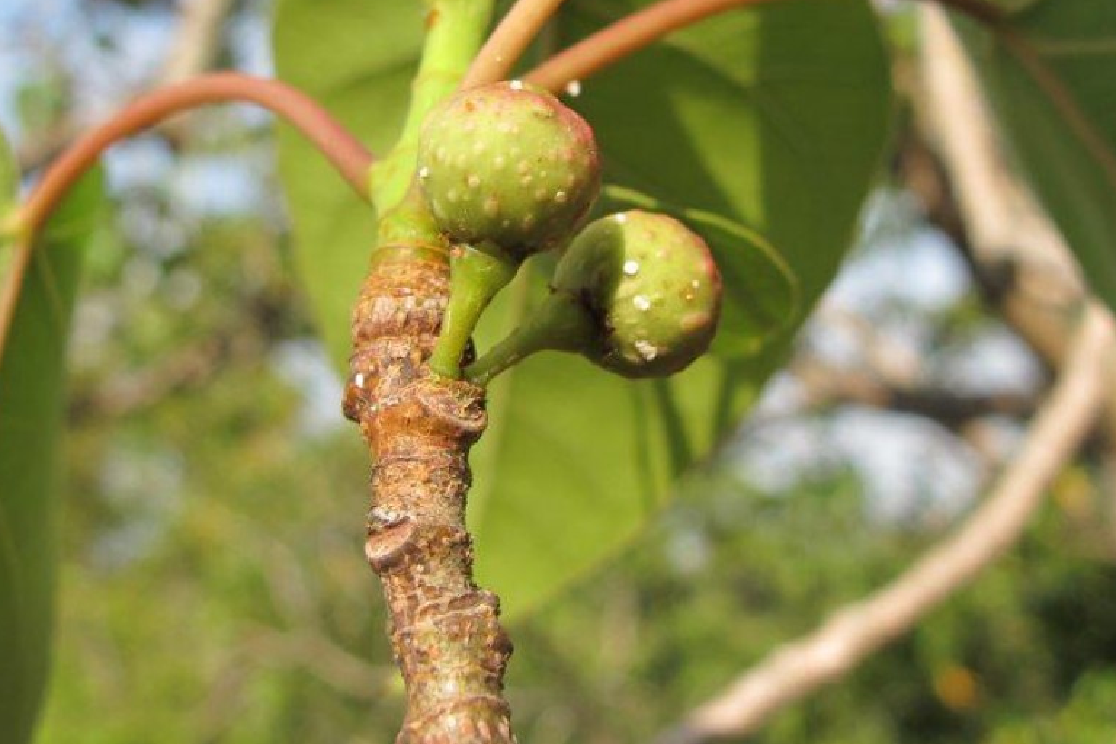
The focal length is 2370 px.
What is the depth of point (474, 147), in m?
0.17
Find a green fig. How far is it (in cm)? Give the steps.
Pixel: (500, 192)
Edge pixels: (443, 374), (531, 92)
Size in the image = √((531 − 443)² + (374 − 92)²) = 295 px
Physical size ≈ 2.1 cm
Distance from the camera = focal length × physical size ÷ size in the image = 2370 × 2.1 ÷ 295 = 16.9 cm
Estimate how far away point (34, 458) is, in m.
0.24
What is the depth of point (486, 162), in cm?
16.4
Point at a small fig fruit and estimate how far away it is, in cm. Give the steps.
Pixel: (624, 301)
Edge pixels: (468, 368), (714, 263)
Size in the image = √((714 − 468)² + (368 − 263)²) = 267 px
Physical size ≈ 1.9 cm
Distance from the camera = focal length × physical size ÷ size in the image = 2370 × 1.9 ÷ 267 = 16.9 cm
